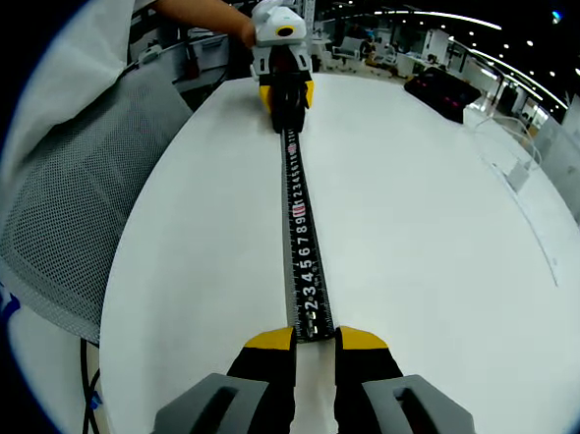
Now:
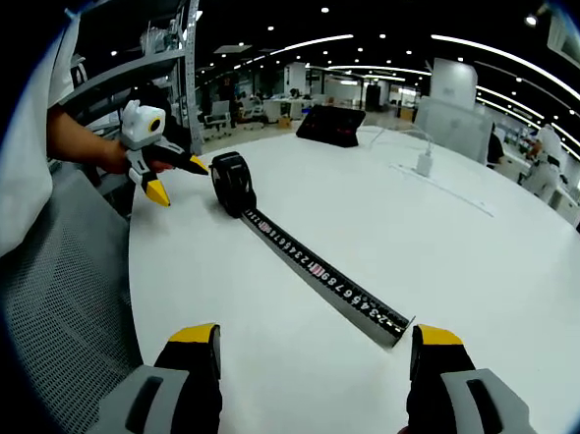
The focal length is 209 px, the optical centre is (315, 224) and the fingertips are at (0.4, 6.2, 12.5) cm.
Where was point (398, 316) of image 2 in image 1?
[327, 316]
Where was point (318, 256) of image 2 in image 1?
[310, 198]
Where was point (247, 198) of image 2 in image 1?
[294, 115]
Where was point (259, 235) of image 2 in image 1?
[282, 155]
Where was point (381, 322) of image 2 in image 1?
[307, 308]
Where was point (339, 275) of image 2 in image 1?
[312, 227]
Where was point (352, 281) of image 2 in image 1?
[317, 242]
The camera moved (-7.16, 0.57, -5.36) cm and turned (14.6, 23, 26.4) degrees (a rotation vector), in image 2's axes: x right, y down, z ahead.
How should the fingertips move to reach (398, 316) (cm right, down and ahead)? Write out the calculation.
Match in image 1: (327, 316)
Lens distortion: too large to triangulate
Depth by eye: about 15.1 cm
Right of the camera: about 6.8 cm
Down from the camera: about 7.7 cm
Offset = (right, down, depth) - fingertips = (6.8, 7.7, 15.1) - (0.4, 6.2, 12.5) = (6.4, 1.5, 2.6) cm
Between the fingers? no
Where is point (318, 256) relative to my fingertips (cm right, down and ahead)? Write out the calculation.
Match in image 1: (310, 198)
Lens distortion: small
With the camera's turn undone = (310, 198) rotated by (-14.6, -23, -26.4) degrees = (223, 277)
Disparity in x = 223 - 318 = -95 px
Pixels from centre = 223 - 315 = -92 px
Depth = (focal length * move right - pixels from centre * move ahead) / disparity = (209 * (-7.16) - (-92) * (-5.36)) / (-95) = (-1496.44 - 493.12) / (-95) = -1989.56 / (-95) = 20.9 cm
Right of the camera = (x - centre x) * depth / focal length = (318 - 315) * 20.9 / 209 = 0.3 cm
Down from the camera = (y - centre y) * depth / focal length = (256 - 224) * 20.9 / 209 = 3.2 cm
Offset = (right, down, depth) - fingertips = (0.3, 3.2, 20.9) - (0.4, 6.2, 12.5) = (-0.1, -3.0, 8.4) cm
Between the fingers? no
